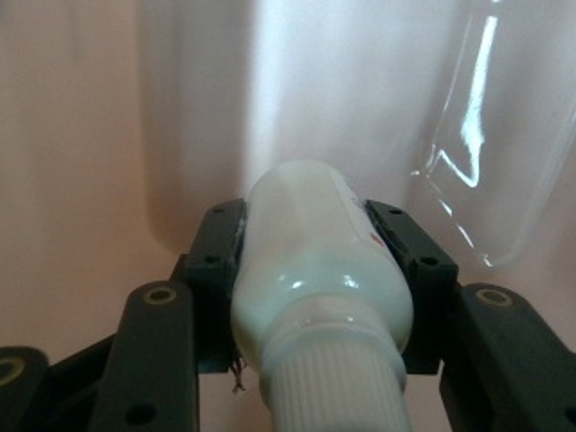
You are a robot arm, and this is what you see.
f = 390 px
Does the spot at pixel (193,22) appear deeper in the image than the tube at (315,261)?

yes

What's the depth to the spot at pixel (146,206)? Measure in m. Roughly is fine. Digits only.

0.14

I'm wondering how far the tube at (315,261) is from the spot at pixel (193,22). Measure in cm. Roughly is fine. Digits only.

9

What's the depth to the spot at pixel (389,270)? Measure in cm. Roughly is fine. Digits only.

7

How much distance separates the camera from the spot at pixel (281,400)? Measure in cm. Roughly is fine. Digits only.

6

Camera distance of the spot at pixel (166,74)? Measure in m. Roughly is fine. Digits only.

0.12

